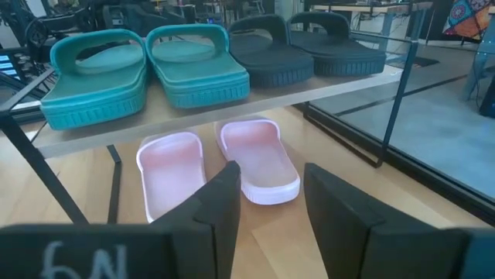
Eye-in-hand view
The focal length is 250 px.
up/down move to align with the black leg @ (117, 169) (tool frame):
down by 5.5 inches
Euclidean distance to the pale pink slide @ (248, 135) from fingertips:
13.5 inches
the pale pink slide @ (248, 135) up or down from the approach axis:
down
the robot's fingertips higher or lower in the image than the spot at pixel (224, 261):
higher
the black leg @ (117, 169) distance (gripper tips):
15.0 inches
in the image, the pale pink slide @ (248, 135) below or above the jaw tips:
above
